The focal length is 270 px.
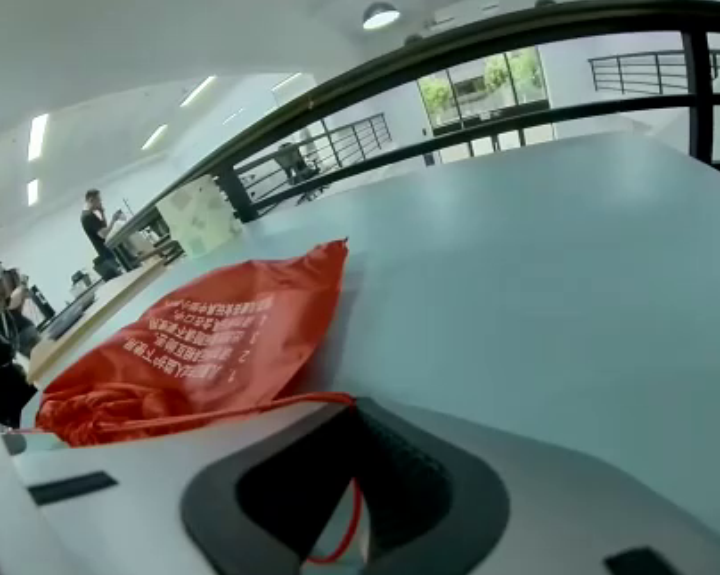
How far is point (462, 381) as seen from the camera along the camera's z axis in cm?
13.6

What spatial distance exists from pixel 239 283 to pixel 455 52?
0.592 m

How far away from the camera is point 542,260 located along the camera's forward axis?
18.1cm

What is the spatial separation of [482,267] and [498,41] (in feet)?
1.743

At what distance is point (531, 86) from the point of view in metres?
4.106

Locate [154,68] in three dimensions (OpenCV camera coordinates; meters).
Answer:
(-1.953, -2.020, 1.661)

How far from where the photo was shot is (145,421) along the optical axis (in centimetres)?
14.3

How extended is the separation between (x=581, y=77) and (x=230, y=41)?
6.120 m

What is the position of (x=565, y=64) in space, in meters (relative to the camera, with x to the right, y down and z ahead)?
(4.021, -4.240, 3.390)

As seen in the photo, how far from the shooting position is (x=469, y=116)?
198.93 inches

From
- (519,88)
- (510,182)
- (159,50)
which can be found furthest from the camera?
(519,88)

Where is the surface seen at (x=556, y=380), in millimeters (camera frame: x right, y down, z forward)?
(97, 48, 113)

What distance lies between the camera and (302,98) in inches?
22.90

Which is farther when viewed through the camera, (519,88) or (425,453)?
(519,88)

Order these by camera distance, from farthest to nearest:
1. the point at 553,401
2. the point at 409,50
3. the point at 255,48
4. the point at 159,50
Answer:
the point at 255,48 → the point at 159,50 → the point at 409,50 → the point at 553,401

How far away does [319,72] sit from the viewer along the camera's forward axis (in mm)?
3807

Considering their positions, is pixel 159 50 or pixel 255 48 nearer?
pixel 159 50

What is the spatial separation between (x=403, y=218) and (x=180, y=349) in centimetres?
29.2

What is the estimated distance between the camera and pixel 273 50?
9.471ft

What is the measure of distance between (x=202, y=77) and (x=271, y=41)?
1426mm

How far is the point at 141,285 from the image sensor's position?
100.5 cm

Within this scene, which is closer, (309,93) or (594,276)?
(594,276)

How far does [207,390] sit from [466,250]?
0.233 meters
